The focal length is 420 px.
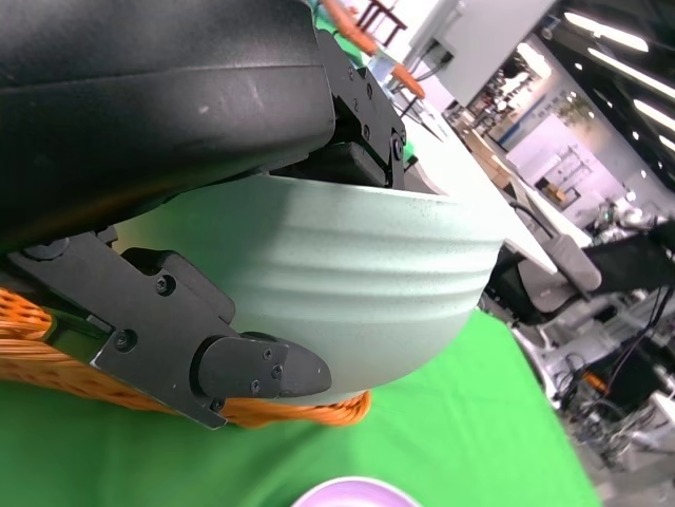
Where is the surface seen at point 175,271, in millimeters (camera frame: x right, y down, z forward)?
(-41, 4, 101)

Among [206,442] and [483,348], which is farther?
[483,348]

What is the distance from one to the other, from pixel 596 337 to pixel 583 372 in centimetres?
22.4

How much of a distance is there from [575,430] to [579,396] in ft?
0.573

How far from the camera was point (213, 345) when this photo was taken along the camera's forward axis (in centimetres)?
10.5

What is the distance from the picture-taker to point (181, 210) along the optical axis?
13.3 centimetres

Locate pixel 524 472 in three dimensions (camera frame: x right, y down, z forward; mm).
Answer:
(214, 259, 487)

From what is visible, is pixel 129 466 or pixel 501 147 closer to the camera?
pixel 129 466

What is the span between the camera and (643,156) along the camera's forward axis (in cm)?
451.1

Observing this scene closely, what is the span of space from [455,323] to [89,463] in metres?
0.220

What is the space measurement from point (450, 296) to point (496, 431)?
0.431 metres

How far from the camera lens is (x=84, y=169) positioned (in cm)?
6.3

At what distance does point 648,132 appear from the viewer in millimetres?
4419

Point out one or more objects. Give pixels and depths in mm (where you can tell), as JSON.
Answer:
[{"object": "bowl", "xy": [348, 275], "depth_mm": 134}, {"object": "basket weave", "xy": [63, 360]}]

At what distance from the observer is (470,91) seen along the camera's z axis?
42.79 inches

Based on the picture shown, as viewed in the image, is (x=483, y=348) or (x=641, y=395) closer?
(x=483, y=348)

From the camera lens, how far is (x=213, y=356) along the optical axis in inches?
4.16

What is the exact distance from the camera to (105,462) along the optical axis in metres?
0.238
